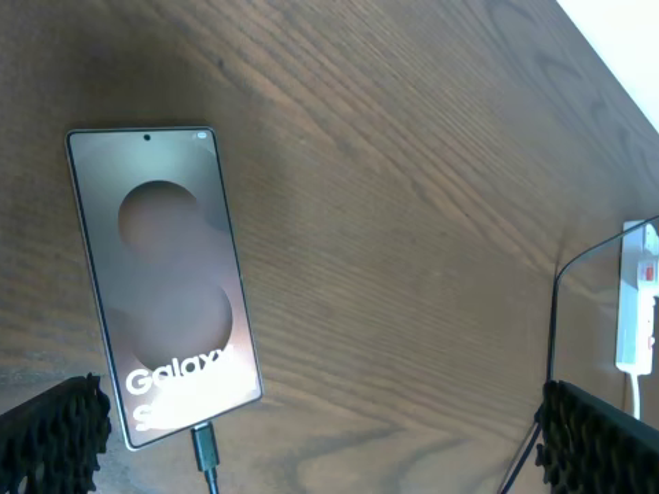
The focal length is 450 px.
How long is the phone at pixel (146, 170) from one end to the other?
=> 15.9 cm.
The phone at pixel (146, 170) — how wide is it in reality?
=> 7.5 cm.
the depth at the phone at pixel (146, 170)?
=> 23.3 cm.
